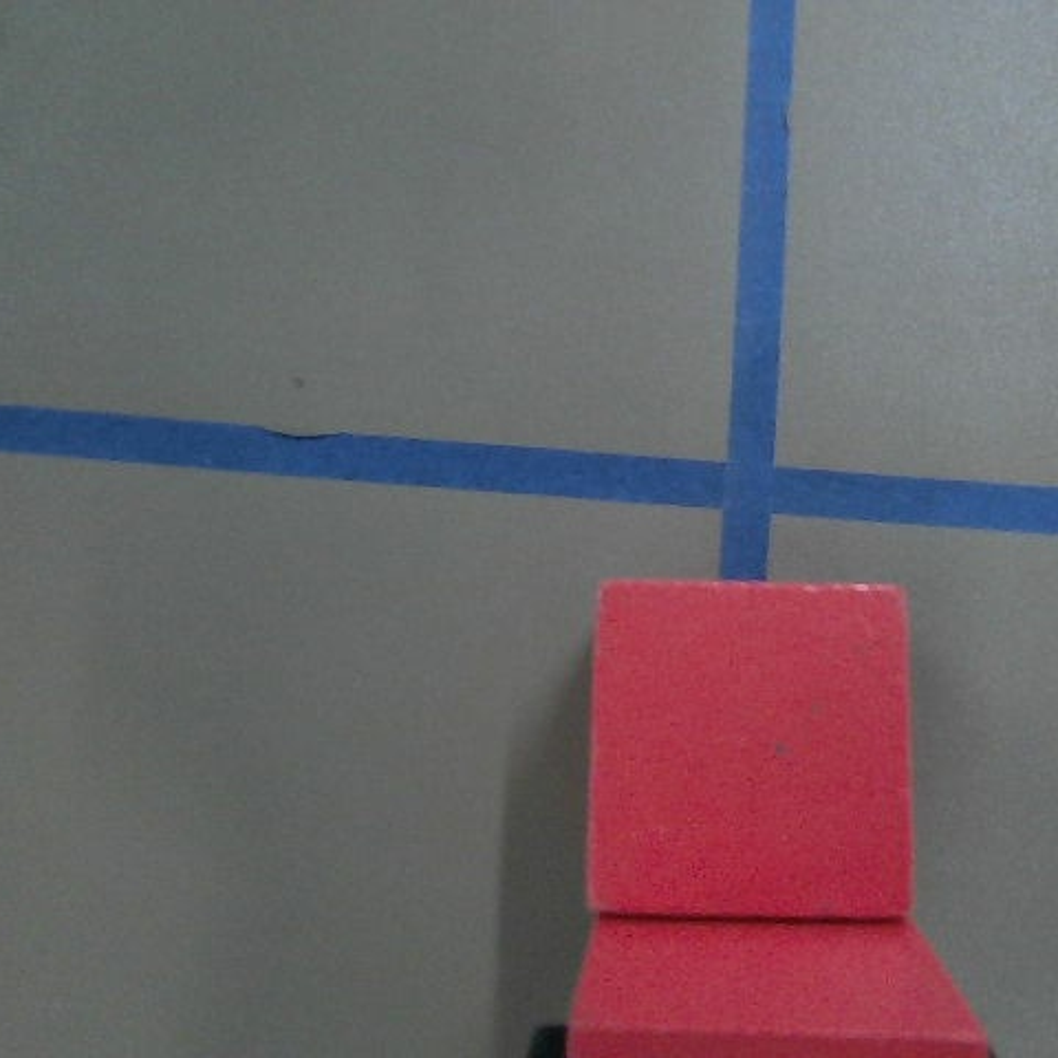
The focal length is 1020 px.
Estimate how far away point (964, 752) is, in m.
0.206
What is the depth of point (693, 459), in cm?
21.4
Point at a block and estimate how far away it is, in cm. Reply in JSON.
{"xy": [750, 704], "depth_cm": 15.6}
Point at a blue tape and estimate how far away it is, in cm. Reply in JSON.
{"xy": [754, 336], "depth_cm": 21.8}
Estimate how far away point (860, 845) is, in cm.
15.3
